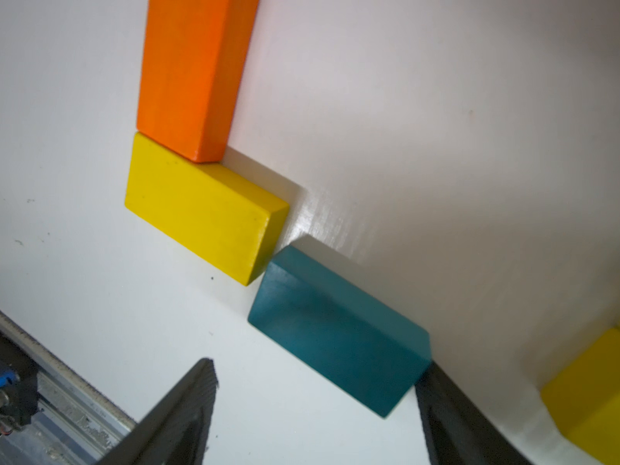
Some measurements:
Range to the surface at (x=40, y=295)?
155 mm.
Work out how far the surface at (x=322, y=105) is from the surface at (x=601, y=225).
82 mm.
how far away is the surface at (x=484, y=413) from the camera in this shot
91 mm.
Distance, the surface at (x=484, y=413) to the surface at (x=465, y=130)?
89 mm.
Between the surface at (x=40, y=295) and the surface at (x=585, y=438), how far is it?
249 mm.
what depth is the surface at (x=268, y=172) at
93 mm.
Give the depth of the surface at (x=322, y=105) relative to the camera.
81 mm.
